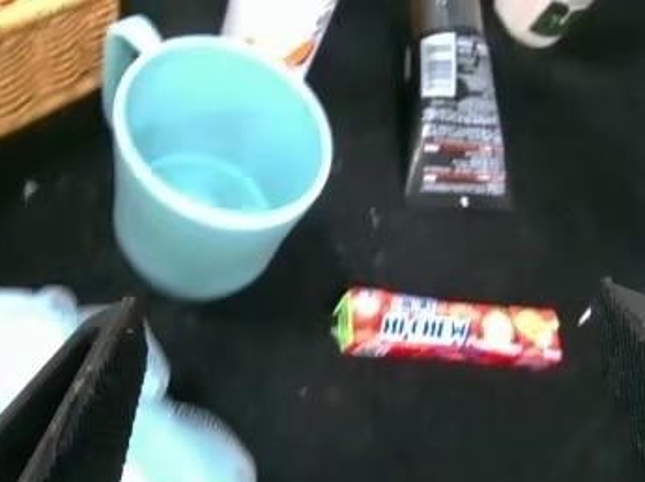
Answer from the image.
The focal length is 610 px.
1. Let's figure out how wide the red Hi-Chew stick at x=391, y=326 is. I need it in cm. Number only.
2.9
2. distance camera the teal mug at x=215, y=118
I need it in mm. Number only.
256
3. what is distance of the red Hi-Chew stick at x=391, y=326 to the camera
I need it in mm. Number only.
299
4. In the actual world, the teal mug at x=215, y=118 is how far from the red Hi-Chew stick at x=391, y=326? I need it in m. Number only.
0.126
